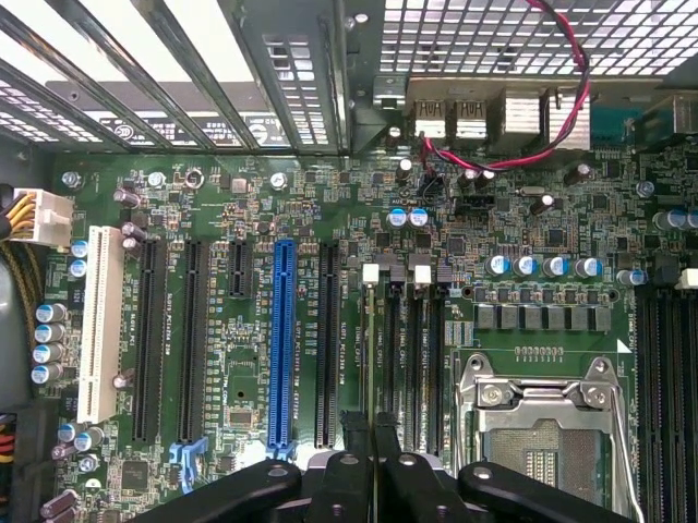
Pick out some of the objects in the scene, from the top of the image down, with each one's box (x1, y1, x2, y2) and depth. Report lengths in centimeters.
green motherboard: [39, 145, 698, 522]; 19.6 cm
white power connector: [11, 188, 73, 248]; 18.9 cm
white expansion slot: [76, 227, 124, 424]; 18.9 cm
blue expansion slot: [267, 240, 297, 460]; 18.7 cm
black memory slot: [132, 240, 167, 445]; 19.5 cm
black expansion slot: [228, 240, 253, 299]; 19.5 cm
black memory slot: [178, 241, 209, 443]; 20.0 cm
black memory slot: [315, 242, 340, 448]; 19.6 cm
black memory slot: [383, 283, 401, 412]; 19.6 cm
black memory slot: [359, 285, 371, 413]; 19.4 cm
black memory slot: [426, 287, 445, 457]; 19.5 cm
black memory slot: [636, 287, 665, 522]; 19.2 cm
black memory slot: [658, 291, 694, 523]; 18.9 cm
black memory slot: [681, 294, 698, 521]; 19.0 cm
black memory slot: [405, 295, 424, 451]; 19.5 cm

